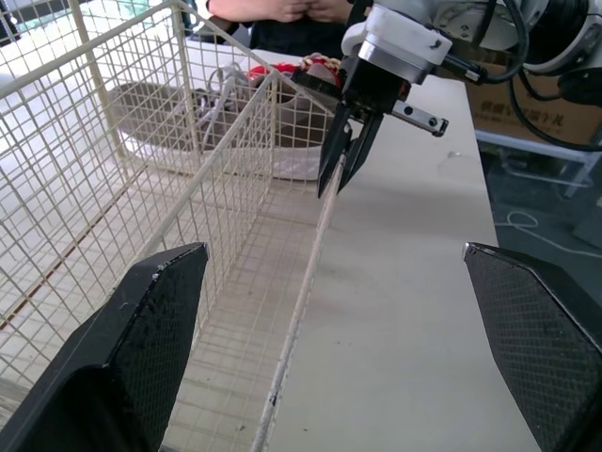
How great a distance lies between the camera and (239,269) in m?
0.316

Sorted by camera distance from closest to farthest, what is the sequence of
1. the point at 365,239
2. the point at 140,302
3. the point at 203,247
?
the point at 140,302
the point at 203,247
the point at 365,239

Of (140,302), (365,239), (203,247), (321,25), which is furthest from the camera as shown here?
(321,25)

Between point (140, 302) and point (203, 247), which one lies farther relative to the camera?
point (203, 247)

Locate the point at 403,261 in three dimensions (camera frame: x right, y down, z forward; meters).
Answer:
(0.091, 0.033, 0.337)

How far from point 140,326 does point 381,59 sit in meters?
0.231

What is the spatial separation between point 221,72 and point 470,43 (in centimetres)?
22.2

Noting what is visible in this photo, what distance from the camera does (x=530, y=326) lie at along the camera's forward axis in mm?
72

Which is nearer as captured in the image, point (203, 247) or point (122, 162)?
point (203, 247)

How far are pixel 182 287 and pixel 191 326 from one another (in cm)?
1.1

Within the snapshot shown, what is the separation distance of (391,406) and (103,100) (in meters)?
0.326

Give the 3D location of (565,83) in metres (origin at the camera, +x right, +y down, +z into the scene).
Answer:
(0.232, -0.125, 0.326)

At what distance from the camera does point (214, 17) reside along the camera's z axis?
986 millimetres

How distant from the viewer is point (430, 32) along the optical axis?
22.5 centimetres

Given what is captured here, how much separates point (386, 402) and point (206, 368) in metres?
0.124

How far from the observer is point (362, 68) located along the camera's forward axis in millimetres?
257

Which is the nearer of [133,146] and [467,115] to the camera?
[133,146]

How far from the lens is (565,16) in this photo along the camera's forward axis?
0.287 meters

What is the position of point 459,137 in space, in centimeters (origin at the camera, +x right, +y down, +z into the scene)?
(21.4, -12.0, 50.9)

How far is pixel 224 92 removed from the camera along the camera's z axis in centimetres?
34.3

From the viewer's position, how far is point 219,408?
237mm

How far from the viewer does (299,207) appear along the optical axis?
37.6cm

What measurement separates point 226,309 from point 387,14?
232mm
